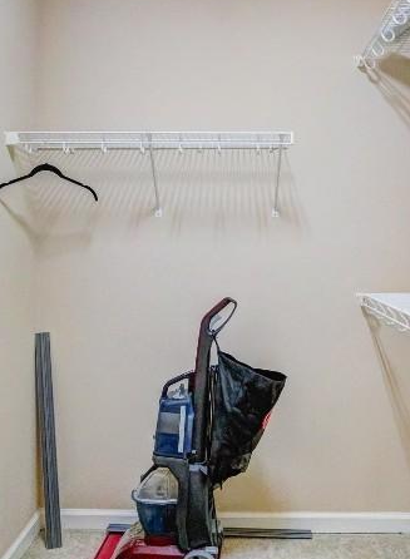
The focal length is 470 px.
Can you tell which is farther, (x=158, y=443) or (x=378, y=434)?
(x=378, y=434)

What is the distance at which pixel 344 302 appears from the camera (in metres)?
2.09

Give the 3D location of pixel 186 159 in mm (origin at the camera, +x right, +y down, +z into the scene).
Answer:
(-85, -538, 2033)

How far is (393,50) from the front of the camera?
6.37 ft

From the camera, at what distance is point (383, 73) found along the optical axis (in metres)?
2.01

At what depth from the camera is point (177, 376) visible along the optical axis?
6.65 ft

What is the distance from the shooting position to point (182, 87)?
2016 millimetres

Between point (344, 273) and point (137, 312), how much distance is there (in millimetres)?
932

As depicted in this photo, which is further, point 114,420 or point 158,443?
point 114,420

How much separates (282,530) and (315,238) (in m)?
1.26

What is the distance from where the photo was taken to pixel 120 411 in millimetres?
2143

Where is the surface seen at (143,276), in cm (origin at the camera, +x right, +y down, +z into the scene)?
(-27, -2, 209)

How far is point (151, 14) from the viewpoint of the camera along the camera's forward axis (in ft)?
6.55

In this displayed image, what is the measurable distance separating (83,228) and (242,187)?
73 cm

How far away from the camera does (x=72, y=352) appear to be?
6.98 feet

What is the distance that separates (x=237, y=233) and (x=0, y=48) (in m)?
1.20

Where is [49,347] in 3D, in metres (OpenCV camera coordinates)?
(-0.69, 0.29, 2.10)

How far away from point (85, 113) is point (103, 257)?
0.65m

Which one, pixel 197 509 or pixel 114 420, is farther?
pixel 114 420

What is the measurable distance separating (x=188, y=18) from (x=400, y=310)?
5.03 ft

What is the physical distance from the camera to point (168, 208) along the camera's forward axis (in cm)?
206
